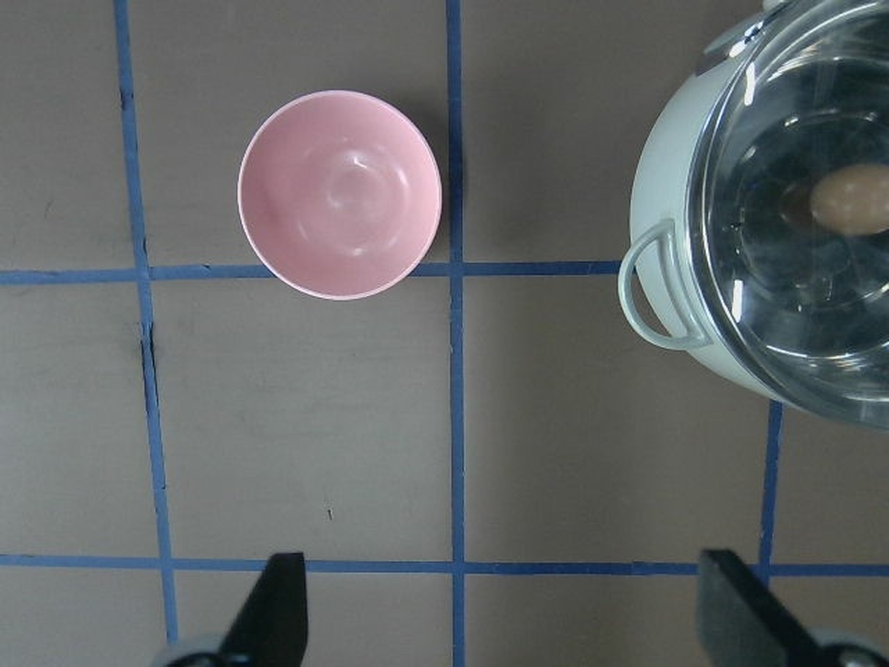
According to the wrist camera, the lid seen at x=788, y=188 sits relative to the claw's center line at 125 millimetres up.
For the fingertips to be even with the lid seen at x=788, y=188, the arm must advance 266 millimetres.
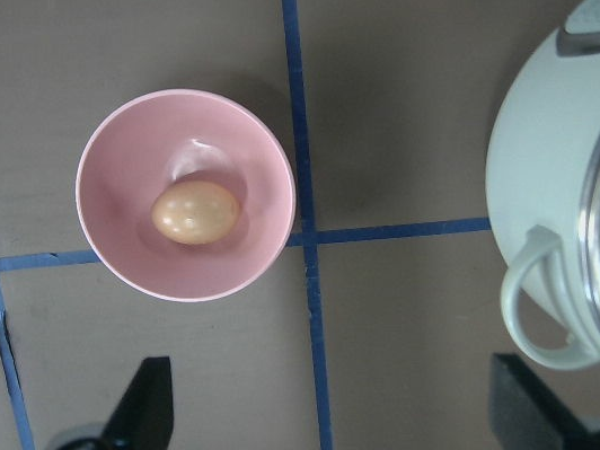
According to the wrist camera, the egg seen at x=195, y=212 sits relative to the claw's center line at 17 millimetres up.
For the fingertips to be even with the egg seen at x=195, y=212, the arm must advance 186 millimetres.
